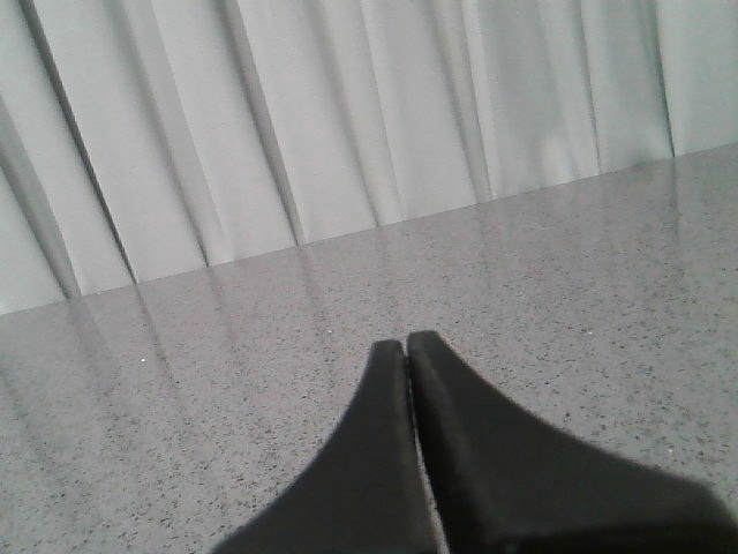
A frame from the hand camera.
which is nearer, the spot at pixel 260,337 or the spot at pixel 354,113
The spot at pixel 260,337.

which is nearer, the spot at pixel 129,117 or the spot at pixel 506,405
The spot at pixel 506,405.

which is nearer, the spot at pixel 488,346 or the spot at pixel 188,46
The spot at pixel 488,346.

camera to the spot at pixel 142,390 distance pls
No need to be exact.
0.46 metres.

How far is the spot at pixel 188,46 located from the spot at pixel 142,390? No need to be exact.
0.41 metres.

